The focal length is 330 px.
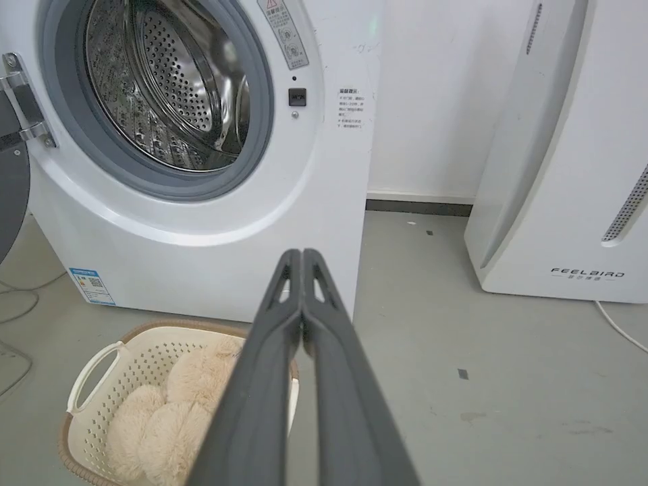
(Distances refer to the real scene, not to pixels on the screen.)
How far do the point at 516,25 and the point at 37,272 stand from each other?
1351 mm

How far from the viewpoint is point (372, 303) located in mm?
788

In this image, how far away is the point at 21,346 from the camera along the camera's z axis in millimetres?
663

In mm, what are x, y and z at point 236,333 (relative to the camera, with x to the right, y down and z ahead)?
(-141, 144, 525)

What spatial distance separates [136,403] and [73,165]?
1.308ft

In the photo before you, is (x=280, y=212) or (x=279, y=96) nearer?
(x=279, y=96)

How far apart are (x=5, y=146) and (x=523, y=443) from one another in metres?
0.92

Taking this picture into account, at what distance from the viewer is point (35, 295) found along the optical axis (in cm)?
77.9

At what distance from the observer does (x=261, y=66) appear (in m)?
0.40

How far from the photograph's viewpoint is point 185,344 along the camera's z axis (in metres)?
0.55

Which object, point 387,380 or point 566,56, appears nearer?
point 566,56

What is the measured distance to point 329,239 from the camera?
0.53 metres

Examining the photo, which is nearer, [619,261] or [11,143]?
[11,143]

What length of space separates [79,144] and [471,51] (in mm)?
842

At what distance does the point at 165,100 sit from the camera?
793 mm

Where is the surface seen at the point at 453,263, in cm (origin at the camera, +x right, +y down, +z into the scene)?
(33.5, 5.3, 89.9)

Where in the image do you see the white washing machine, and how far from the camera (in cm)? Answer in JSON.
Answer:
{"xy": [190, 256], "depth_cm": 58.4}

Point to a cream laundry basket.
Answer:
[88,379]

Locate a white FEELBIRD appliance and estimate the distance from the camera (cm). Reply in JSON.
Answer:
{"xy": [601, 169], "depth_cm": 57.3}

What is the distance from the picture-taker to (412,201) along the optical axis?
1043mm
